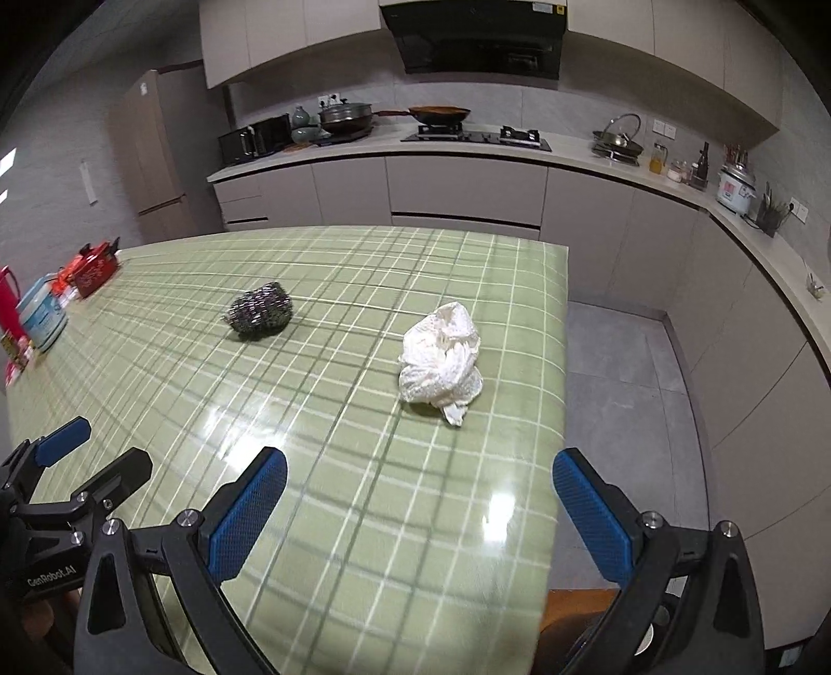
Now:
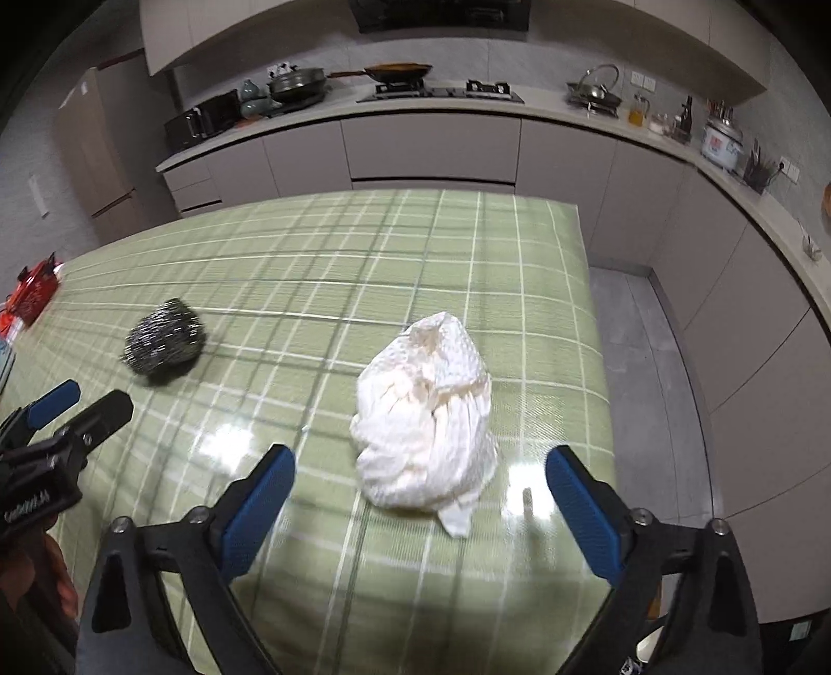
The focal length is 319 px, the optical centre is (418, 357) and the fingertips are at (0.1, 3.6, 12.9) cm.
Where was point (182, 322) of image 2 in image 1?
[279, 298]
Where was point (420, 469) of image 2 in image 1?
[435, 375]
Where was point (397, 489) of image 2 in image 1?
[421, 386]
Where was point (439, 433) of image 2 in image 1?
[447, 359]
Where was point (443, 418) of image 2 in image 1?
[450, 353]
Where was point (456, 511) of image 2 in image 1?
[454, 409]
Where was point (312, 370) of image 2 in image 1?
[372, 337]
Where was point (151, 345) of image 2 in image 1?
[256, 309]
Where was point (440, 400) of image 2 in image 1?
[450, 345]
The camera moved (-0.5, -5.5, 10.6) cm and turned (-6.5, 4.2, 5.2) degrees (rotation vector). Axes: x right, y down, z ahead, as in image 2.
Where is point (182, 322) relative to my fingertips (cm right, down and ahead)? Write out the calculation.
Match in image 1: (279, 298)
Lens distortion: too large to triangulate
Depth by eye ≈ 17.4 cm
Right of the camera ≈ -16.3 cm
Down from the camera ≈ -2.4 cm
From the fingertips = (right, down, depth) - fingertips = (-16.3, -2.4, 17.4) - (0.1, 3.6, 12.9) = (-16.4, -6.0, 4.5) cm
Is that point where the fingertips would close? no
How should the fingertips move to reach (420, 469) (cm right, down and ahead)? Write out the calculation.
Match in image 1: (435, 375)
Lens distortion: small
Corrected for the turn = (435, 375) rotated by (6.5, -4.2, -5.2) degrees = (412, 338)
Disparity in y = 338 - 469 = -131 px
Pixels from centre = 338 - 357 = -19 px
Depth = (focal length * move down - pixels from centre * move ahead) / disparity = (319 * (-5.5) - (-19) * 10.6) / (-131) = (-1754.5 - (-201.4)) / (-131) = -1553.1 / (-131) = 11.9 cm
Right of the camera ≈ 0.1 cm
Down from the camera ≈ 4.3 cm
From the fingertips = (right, down, depth) - fingertips = (0.1, 4.3, 11.9) - (0.1, 3.6, 12.9) = (0.0, 0.7, -1.0) cm
Is that point where the fingertips would close? yes
